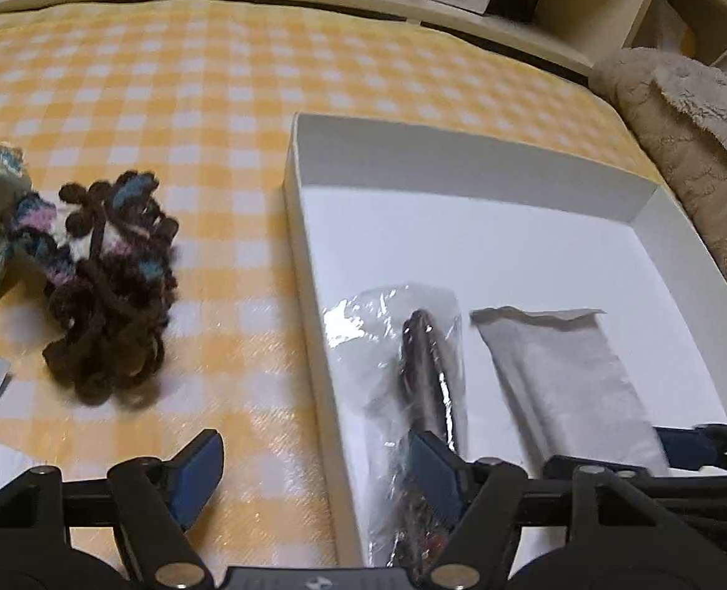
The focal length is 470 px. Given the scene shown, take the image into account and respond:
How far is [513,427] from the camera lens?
21.3cm

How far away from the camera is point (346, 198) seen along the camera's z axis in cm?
28.1

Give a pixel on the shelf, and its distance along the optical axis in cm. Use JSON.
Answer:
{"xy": [382, 2], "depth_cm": 49.0}

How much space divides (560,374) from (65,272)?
230mm

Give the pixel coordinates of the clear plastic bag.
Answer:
[382, 325]

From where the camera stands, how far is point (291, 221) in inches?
9.40

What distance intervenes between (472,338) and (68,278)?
19.4cm

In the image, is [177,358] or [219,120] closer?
[177,358]

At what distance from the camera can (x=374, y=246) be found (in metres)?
0.261

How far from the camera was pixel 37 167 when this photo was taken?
0.228 m

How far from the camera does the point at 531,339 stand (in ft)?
0.754

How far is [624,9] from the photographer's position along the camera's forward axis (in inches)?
21.24

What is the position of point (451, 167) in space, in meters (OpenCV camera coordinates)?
(0.058, -0.084, 0.295)

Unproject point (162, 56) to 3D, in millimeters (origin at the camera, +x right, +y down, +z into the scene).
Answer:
(-163, -205, 329)

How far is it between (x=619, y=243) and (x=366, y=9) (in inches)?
15.40

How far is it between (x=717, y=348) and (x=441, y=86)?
1.097 ft

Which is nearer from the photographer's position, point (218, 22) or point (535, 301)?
point (535, 301)

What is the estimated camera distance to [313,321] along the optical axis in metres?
0.182

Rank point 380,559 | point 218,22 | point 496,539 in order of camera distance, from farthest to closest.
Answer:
1. point 218,22
2. point 380,559
3. point 496,539
